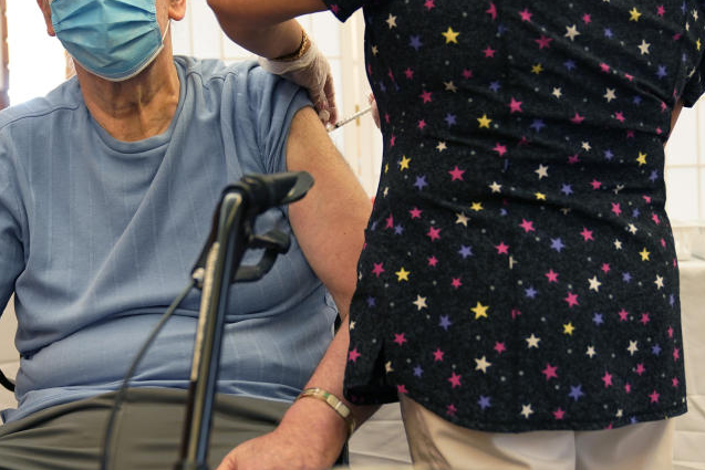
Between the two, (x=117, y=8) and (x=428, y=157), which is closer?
(x=428, y=157)

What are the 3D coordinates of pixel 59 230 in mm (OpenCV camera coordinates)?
(-428, -6, 1258)

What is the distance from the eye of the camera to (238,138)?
1.29m

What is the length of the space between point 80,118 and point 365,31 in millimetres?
578

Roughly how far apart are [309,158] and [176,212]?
21 cm

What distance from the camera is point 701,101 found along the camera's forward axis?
2.54m

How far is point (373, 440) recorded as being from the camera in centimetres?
200

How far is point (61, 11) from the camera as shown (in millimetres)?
1286

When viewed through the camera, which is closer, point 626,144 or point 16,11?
point 626,144

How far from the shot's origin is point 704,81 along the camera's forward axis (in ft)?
3.42

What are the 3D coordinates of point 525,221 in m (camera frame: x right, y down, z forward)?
(0.17, -0.01, 0.86)

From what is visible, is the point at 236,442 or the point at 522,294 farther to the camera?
the point at 236,442

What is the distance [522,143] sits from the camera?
0.86 metres

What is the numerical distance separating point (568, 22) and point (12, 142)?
85cm

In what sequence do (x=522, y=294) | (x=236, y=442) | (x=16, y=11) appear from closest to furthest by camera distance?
(x=522, y=294) → (x=236, y=442) → (x=16, y=11)

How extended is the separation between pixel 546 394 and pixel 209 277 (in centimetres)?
42

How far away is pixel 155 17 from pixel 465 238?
700 millimetres

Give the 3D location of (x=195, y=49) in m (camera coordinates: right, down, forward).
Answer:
(-0.48, -0.56, 2.62)

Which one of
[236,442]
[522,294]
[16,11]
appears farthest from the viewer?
[16,11]

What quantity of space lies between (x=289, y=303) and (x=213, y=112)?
32 cm

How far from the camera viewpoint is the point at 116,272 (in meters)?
1.23

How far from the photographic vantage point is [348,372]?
0.94m

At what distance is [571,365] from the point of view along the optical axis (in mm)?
851
